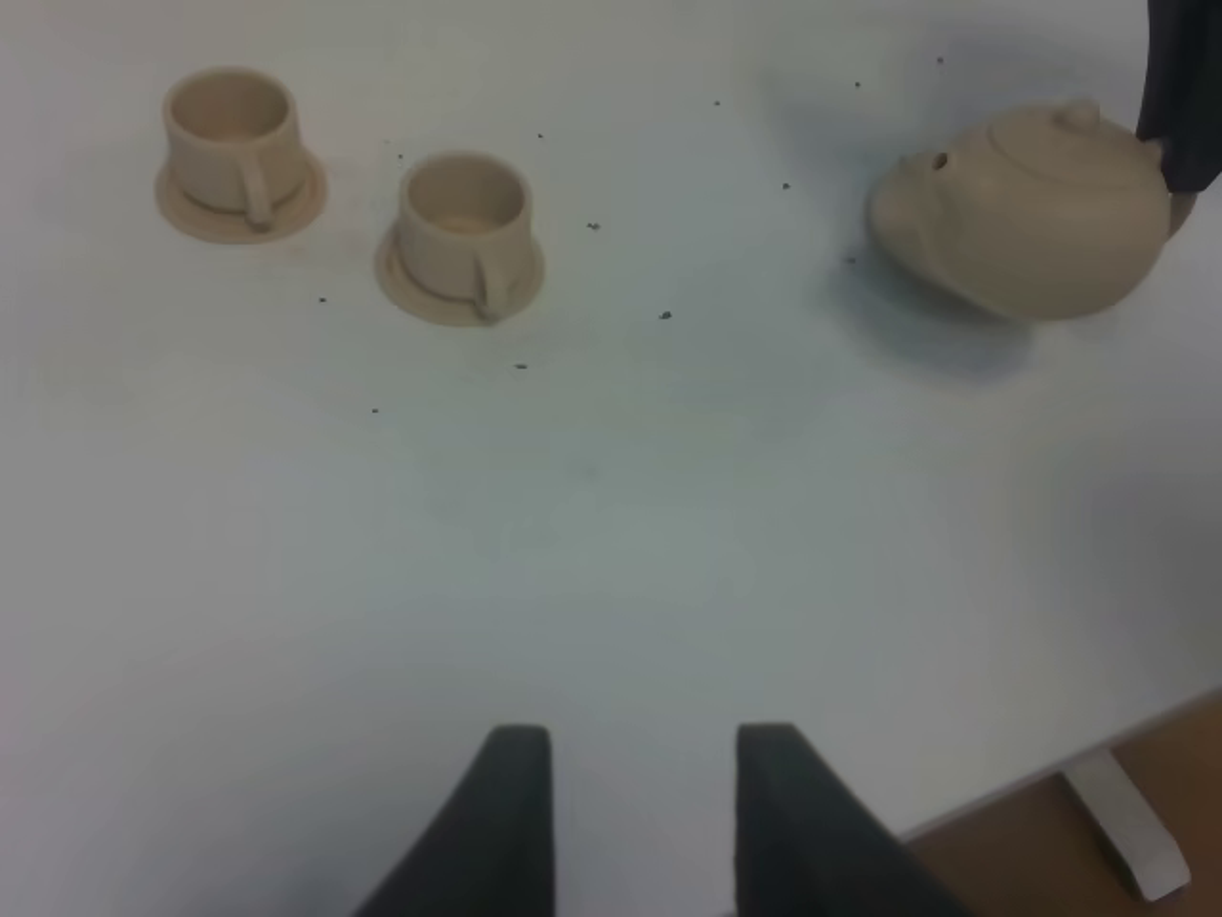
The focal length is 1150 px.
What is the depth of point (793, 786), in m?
0.10
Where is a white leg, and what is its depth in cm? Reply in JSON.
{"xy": [1117, 807], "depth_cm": 80.2}
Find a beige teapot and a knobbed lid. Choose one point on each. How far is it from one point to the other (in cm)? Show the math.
Beige teapot: pixel (1045, 211), depth: about 43.2 cm
Knobbed lid: pixel (1072, 144), depth: about 44.3 cm
Offset in the image plane: about 3.1 cm
Depth offset = 44.3 - 43.2 = 1.1 cm
Distance = sqrt(offset in the image plane^2 + depth offset^2) = sqrt(3.1^2 + 1.1^2) = 3.3 cm
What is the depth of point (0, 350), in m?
0.43
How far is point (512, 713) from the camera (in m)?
0.37
